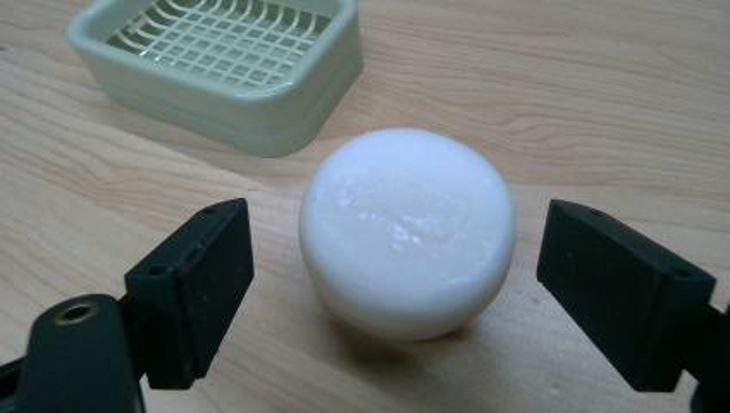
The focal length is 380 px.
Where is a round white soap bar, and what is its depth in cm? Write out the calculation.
Pixel: (407, 214)
Endpoints: (300, 234), (513, 234)
Size in the image = 513 - 300 = 213 px
True size ≈ 6.0 cm
Distance = focal length · true size / size in the image = 380 · 6.0 / 213 = 10.7 cm
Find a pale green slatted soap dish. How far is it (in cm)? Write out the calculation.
Pixel: (240, 69)
Endpoints: (95, 78), (353, 78)
Size in the image = 353 - 95 = 258 px
True size ≈ 12.2 cm
Distance = focal length · true size / size in the image = 380 · 12.2 / 258 = 18.0 cm
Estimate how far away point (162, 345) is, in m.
0.065
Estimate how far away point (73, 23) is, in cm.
16.9
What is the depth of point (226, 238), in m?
0.081
